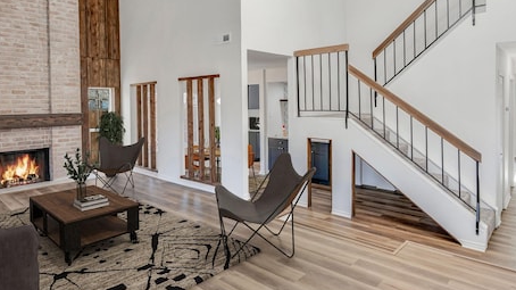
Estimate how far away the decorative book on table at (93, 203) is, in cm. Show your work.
Opposite edges: (73, 205), (108, 199)
Actual size ≈ 36.2 cm
Apparent size = √((108 - 73)² + (205 - 199)²) = 36 px
Focal length ≈ 330 px
Distance from the camera = focal length · actual size / apparent size = 330 · 36.2 / 36 = 331.8 cm
